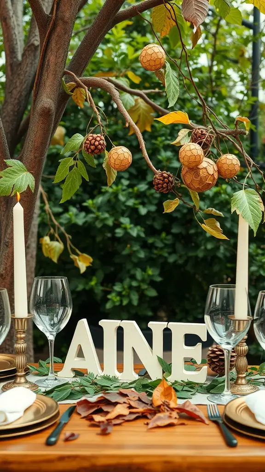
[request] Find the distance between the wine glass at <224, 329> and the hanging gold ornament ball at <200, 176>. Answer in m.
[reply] 0.30 meters.
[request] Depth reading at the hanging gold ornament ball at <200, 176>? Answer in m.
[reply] 1.31 meters.
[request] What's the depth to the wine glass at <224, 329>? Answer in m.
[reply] 1.38 meters.
